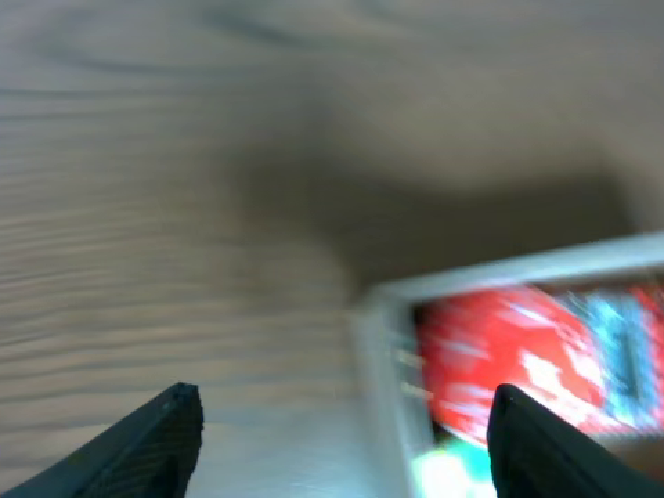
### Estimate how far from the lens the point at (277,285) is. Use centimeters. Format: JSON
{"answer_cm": 25.8}

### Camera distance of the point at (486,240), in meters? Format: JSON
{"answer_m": 0.272}

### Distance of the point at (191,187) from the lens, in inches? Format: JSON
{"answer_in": 10.6}

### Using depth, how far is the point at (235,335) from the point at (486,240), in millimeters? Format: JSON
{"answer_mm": 158}

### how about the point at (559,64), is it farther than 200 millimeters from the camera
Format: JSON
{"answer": true}

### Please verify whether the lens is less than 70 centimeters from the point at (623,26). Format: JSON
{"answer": true}

